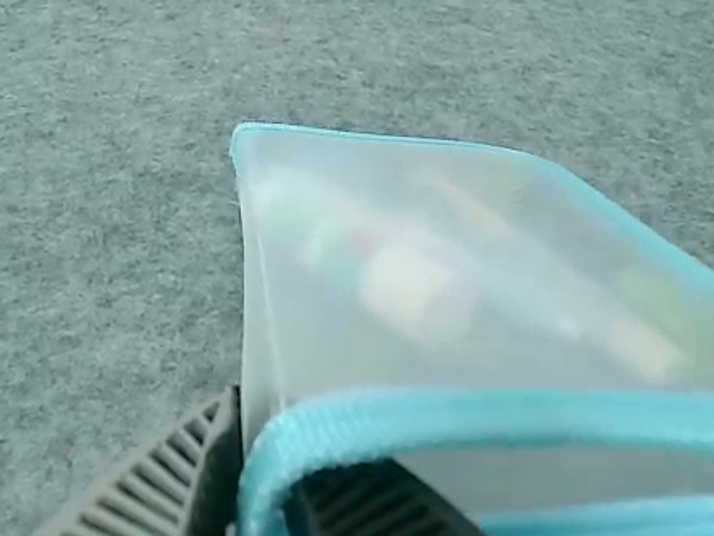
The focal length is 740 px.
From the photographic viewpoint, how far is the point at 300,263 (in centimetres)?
21.3

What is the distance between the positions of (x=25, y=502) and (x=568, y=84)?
28.9 centimetres

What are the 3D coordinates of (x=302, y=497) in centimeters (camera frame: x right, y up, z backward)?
(-0.7, -3.1, -10.0)

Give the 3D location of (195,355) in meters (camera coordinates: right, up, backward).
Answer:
(-0.052, -0.028, -0.235)

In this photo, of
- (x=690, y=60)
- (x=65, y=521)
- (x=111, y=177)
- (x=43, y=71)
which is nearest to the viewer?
(x=65, y=521)

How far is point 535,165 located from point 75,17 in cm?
23.0

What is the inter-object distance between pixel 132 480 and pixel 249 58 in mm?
280

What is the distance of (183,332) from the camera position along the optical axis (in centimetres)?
24.0

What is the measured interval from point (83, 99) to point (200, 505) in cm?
26.1

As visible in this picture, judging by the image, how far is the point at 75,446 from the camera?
210 millimetres

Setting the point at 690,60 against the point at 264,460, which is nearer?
the point at 264,460

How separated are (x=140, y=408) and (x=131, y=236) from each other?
0.239ft

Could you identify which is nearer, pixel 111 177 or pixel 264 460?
pixel 264 460

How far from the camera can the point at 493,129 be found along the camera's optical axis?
0.33 metres

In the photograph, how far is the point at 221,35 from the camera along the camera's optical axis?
360mm

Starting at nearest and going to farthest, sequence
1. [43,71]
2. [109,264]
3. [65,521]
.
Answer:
[65,521], [109,264], [43,71]

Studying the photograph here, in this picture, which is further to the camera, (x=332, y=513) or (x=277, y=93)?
(x=277, y=93)

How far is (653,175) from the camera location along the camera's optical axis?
0.32m

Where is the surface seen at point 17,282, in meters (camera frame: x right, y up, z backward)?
(-0.115, -0.005, -0.248)

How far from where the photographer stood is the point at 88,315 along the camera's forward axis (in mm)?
241

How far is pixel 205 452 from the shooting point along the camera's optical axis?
0.11 metres

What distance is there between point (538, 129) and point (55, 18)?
233 mm

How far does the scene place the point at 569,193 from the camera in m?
0.28
